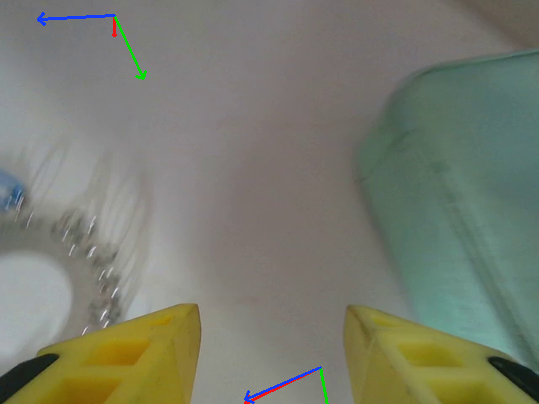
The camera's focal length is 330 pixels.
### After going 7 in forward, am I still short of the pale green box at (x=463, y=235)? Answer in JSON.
{"estimate": false}

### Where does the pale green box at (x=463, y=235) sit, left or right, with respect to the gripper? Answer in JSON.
{"estimate": "right"}

